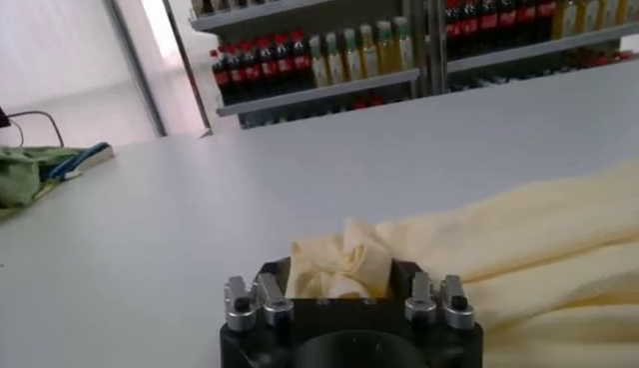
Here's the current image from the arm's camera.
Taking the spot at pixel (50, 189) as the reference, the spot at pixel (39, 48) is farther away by fifty-three inches.
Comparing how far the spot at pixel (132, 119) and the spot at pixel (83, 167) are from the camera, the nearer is the spot at pixel (83, 167).
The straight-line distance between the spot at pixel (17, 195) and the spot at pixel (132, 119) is seventy-three inches.
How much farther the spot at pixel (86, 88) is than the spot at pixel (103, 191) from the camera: sixty inches.
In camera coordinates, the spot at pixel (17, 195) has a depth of twenty-one inches.
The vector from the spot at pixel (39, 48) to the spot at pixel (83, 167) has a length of seventy-six inches.
